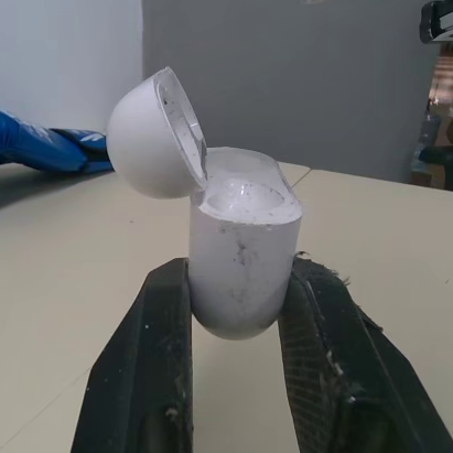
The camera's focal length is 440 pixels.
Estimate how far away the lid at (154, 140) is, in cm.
7.7
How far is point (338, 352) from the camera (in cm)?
6.4
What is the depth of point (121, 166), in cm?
7.7
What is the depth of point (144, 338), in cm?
6.7
